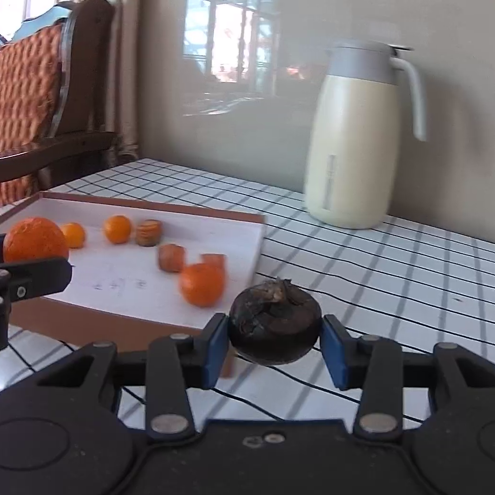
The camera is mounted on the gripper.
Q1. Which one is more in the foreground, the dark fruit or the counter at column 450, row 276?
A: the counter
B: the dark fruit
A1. B

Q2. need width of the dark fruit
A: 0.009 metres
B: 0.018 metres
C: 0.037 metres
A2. C

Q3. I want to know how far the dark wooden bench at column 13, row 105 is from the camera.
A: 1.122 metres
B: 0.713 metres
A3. B

